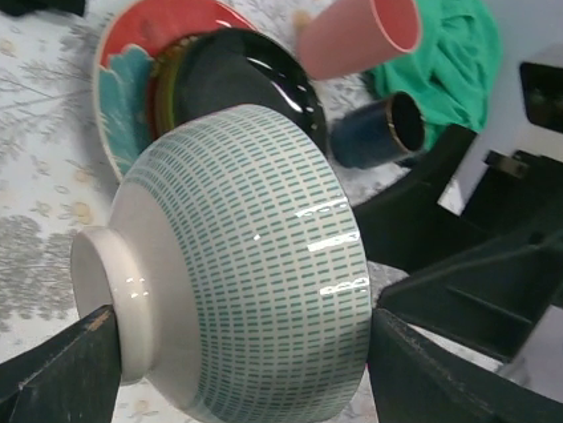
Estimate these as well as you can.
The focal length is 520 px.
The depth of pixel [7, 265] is 0.31 m.
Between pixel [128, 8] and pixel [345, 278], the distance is 0.32 m.
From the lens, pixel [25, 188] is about 0.33 m away.
